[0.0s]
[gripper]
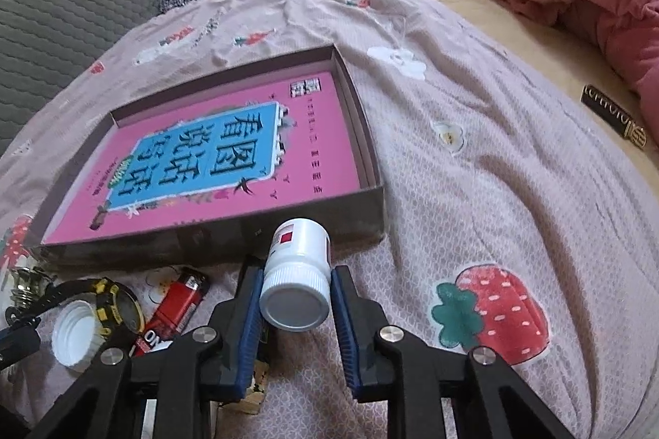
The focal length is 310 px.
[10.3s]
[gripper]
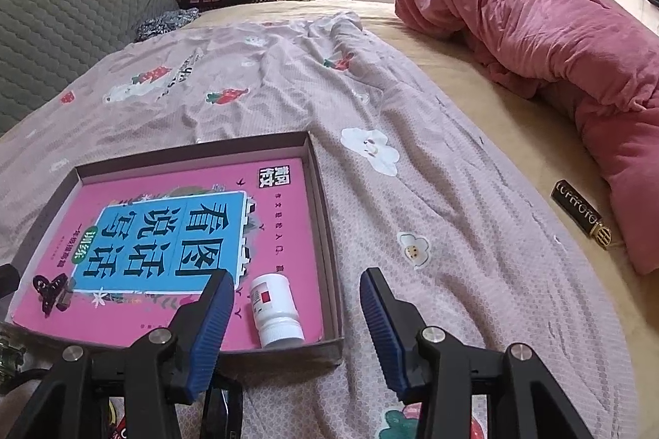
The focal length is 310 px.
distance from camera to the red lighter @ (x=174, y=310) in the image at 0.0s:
16.5 cm
